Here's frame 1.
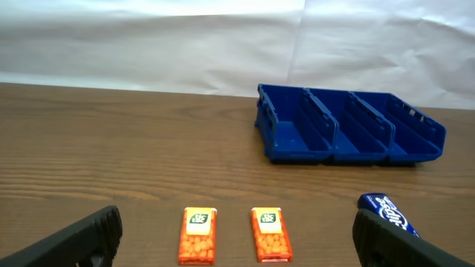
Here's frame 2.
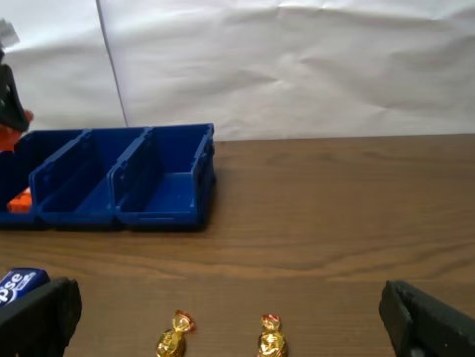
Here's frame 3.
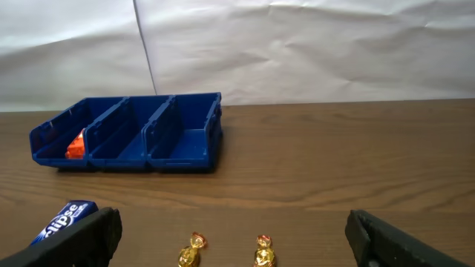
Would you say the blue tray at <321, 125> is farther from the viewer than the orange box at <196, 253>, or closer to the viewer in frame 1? farther
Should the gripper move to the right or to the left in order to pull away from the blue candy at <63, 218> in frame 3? right
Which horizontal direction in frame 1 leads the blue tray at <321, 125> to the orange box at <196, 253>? left
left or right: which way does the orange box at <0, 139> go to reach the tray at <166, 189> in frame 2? right
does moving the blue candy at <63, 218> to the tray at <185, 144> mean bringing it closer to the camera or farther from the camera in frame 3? farther
